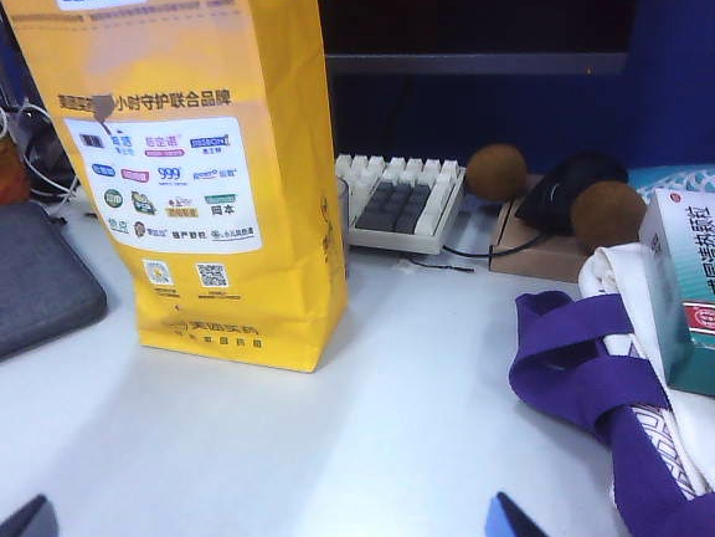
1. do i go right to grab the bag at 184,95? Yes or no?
no
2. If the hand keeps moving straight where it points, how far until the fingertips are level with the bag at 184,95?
25.2 centimetres
